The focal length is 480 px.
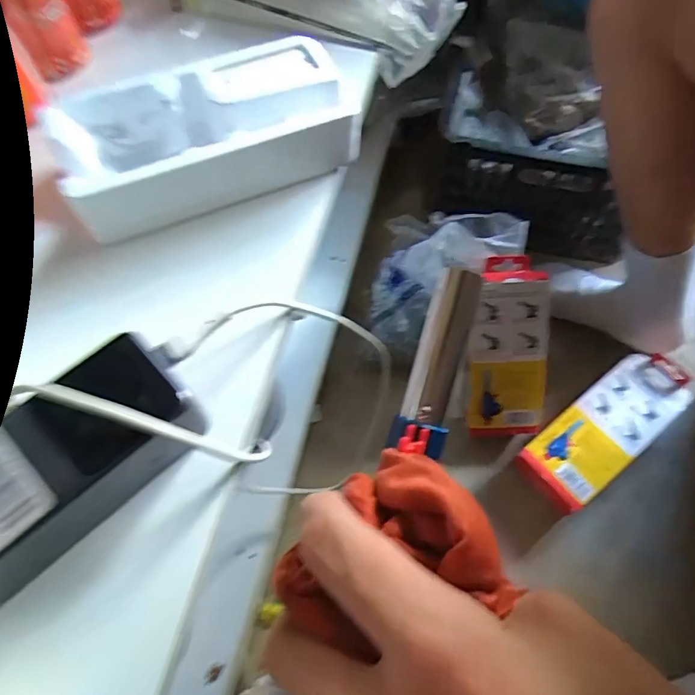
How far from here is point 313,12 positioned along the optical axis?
1.289ft

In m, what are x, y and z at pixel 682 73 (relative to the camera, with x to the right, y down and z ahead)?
(0.261, -0.214, 0.373)

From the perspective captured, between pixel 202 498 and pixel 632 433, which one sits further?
pixel 632 433

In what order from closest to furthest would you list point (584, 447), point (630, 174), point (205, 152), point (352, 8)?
point (205, 152)
point (352, 8)
point (630, 174)
point (584, 447)

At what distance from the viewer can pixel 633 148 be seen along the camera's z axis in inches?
17.37

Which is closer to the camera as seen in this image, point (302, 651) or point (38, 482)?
point (302, 651)

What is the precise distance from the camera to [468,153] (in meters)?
0.60

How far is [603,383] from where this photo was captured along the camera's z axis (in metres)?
0.60

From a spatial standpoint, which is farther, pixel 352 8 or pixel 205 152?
pixel 352 8

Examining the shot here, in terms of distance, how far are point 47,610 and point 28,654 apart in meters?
0.02

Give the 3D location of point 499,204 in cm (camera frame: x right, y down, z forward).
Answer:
(21.9, -20.5, 68.6)

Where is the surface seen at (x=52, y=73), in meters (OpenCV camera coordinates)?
(-0.224, -0.207, 0.362)

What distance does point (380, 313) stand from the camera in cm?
60.2

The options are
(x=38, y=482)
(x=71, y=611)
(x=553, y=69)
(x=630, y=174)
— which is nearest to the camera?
(x=38, y=482)

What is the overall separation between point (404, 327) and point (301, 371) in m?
0.14

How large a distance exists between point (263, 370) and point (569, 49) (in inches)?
25.77

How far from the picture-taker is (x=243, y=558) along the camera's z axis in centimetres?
51.0

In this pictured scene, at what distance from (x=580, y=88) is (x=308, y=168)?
50.1 centimetres

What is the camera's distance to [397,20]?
15.82 inches

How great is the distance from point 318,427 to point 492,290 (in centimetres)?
28.7

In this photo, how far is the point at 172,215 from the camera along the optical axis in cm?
30.7

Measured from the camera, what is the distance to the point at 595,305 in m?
0.63

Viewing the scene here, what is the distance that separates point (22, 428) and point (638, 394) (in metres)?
0.63
